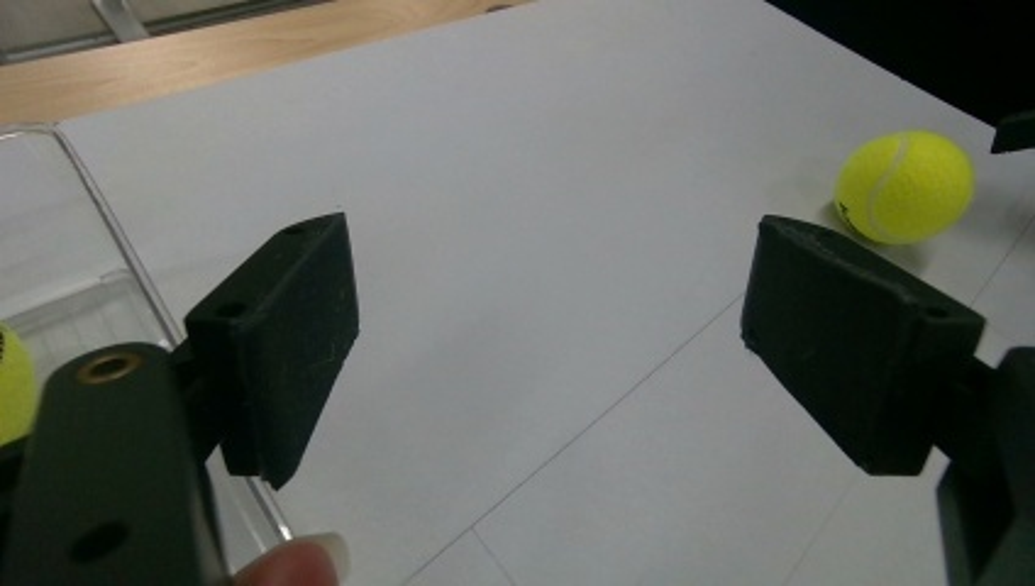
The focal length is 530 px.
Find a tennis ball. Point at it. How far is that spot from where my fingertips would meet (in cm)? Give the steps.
Where the fingertips would meet: pixel (540, 270), depth ≈ 10.8 cm
Tennis ball: pixel (904, 191), depth ≈ 29.3 cm
Forward = object depth − fingertip depth = 29.3 − 10.8 = 18.5 cm
Right of the fingertips ≈ 21.1 cm
Down from the fingertips ≈ -5.2 cm
Straight-line distance = √(forward² + right² + down²) = √(18.5² + 21.1² + (-5.2)²) = 28.5 cm
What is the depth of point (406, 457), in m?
0.203
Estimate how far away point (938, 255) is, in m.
0.342
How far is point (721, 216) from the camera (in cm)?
32.5
